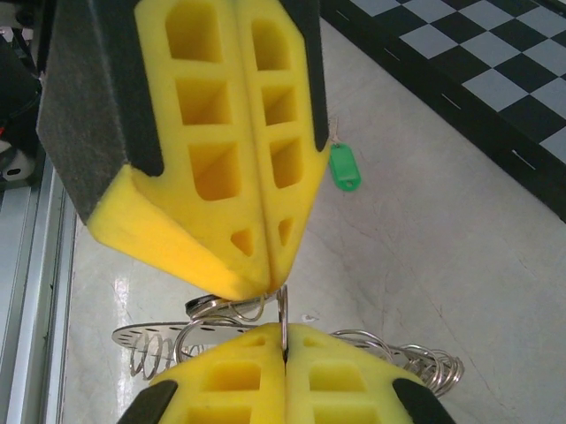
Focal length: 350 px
Q1. How much distance separates the camera from the spot at pixel x=225, y=200?
A1. 6 centimetres.

Q2. How far from the camera would you say the spot at pixel x=378, y=169 is?
A2. 30 centimetres.

Q3. depth from camera for the spot at pixel x=200, y=46
A3. 6 centimetres.

Q4. Say how far the spot at pixel x=200, y=46 is from the spot at pixel x=518, y=94.
A4. 32 centimetres.

Q5. How far does the camera sit from the spot at pixel x=529, y=175?
A5. 28 centimetres.

